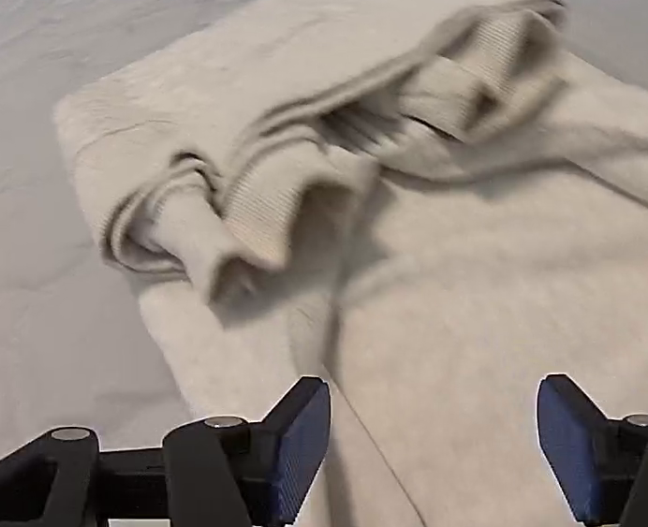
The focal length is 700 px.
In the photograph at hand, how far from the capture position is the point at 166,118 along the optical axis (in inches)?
14.32

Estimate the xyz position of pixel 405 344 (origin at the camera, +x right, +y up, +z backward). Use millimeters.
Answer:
(32, -32, -277)

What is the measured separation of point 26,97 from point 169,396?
15.05 inches

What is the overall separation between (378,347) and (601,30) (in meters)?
0.274

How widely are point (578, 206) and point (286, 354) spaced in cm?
14.9

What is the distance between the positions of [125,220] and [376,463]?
147 mm

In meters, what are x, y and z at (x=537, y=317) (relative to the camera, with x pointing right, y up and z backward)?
(0.083, -0.022, -0.267)

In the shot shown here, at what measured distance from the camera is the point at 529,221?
304mm

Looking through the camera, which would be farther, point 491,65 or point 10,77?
point 10,77

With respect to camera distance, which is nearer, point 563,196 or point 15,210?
point 563,196

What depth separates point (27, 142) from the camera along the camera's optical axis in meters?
0.496

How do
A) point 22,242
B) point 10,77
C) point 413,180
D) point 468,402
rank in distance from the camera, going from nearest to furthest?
point 468,402 < point 413,180 < point 22,242 < point 10,77

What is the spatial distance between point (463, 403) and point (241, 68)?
0.217 m

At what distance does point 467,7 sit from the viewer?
33.3cm

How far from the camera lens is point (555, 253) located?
28.7cm

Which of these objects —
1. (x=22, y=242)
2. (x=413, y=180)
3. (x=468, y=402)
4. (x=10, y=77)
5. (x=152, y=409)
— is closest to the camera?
(x=468, y=402)

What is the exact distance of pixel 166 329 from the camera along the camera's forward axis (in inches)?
11.48

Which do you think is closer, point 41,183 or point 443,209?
point 443,209

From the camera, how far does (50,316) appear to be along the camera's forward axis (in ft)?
1.157

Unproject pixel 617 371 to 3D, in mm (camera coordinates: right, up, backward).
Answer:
(107, -41, -240)

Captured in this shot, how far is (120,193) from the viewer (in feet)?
0.991

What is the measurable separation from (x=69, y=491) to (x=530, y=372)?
200 millimetres

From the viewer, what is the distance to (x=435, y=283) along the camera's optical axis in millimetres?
293
